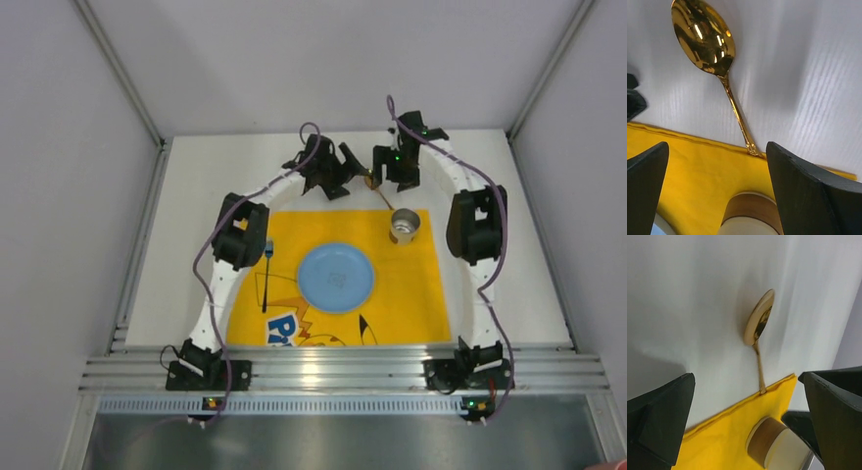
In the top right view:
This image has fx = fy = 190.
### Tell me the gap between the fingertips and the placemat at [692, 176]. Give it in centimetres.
11.1 cm

